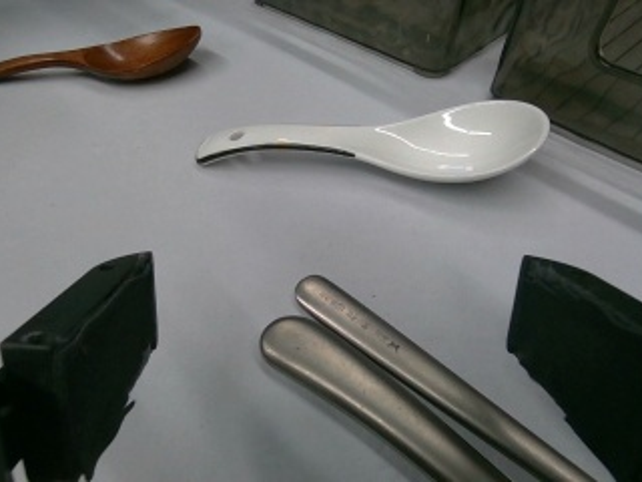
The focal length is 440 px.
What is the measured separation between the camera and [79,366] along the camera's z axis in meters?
0.059

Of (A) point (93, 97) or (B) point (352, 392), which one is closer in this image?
(B) point (352, 392)

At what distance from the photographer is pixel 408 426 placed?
11.1 centimetres

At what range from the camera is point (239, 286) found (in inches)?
5.68

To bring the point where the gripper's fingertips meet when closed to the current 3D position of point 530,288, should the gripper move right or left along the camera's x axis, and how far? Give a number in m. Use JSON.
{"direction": "right", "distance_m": 0.040}

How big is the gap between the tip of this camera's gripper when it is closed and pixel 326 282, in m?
0.031

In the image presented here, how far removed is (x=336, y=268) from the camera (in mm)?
148

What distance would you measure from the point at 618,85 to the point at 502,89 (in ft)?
0.146

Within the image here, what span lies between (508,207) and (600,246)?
0.102 ft

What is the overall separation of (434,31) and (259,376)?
6.72 inches

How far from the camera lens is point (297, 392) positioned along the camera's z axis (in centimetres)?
12.2

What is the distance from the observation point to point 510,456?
109mm

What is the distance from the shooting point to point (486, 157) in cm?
15.9

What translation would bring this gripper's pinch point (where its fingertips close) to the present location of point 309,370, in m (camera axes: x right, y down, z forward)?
(-0.003, 0.027, 0.008)

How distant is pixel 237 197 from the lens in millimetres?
171

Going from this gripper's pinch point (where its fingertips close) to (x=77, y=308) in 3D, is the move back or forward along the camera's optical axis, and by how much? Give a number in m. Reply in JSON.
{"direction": "back", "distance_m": 0.049}

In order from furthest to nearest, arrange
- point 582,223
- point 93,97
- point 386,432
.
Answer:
point 93,97 > point 582,223 > point 386,432

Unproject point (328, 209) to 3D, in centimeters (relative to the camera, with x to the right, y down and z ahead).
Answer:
(0.2, -1.2, 16.5)

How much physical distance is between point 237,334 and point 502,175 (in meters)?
0.118

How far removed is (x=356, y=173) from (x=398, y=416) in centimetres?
9.7

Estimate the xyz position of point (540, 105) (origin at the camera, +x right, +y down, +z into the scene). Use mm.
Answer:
(91, -57, 189)

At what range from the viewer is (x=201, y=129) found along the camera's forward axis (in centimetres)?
19.9

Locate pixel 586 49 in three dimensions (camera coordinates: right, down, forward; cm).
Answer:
(9.6, -6.9, 16.5)

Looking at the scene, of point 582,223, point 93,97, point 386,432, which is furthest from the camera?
point 93,97

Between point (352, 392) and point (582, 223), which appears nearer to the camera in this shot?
point (352, 392)

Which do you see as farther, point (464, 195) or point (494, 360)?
point (464, 195)
